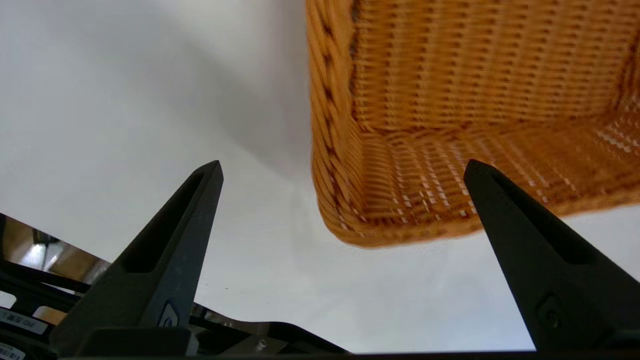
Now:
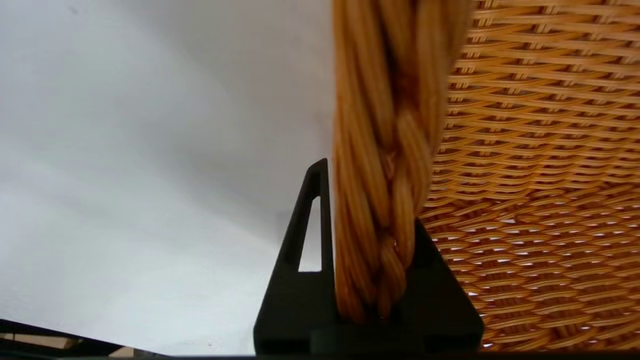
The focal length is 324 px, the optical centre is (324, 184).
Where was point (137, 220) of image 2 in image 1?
[180, 146]
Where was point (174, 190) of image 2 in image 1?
[209, 120]
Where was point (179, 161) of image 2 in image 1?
[214, 95]
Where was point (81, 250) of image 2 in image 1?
[136, 173]
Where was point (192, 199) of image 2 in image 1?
[221, 127]
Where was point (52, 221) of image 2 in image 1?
[121, 145]
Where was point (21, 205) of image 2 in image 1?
[104, 130]
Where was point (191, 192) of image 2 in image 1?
[220, 122]
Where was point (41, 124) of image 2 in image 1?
[131, 65]
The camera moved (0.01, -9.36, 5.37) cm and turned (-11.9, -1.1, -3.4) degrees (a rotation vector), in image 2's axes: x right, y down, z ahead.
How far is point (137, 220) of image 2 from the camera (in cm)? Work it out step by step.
Same point in image 1: (180, 146)
Lens distortion: small
Corrected for the turn = (180, 146) rotated by (11.9, 1.1, 3.4) degrees = (185, 67)
Parallax in y = 67 − 220 = -153 px
Pixels from centre = 67 − 184 = -117 px
Depth = (focal length × move down − pixels from centre × move ahead) ÷ parallax = (324 × (-9.36) − (-117) × 5.37) ÷ (-153) = (-3032.64 − (-628.29)) ÷ (-153) = -2404.35 ÷ (-153) = 15.7 cm
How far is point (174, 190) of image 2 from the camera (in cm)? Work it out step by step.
Same point in image 1: (209, 120)
Lens distortion: small
Corrected for the turn = (209, 120) rotated by (11.9, 1.1, 3.4) degrees = (215, 40)
Parallax in y = 40 − 190 = -150 px
Pixels from centre = 40 − 184 = -144 px
Depth = (focal length × move down − pixels from centre × move ahead) ÷ parallax = (324 × (-9.36) − (-144) × 5.37) ÷ (-150) = (-3032.64 − (-773.28)) ÷ (-150) = -2259.36 ÷ (-150) = 15.1 cm
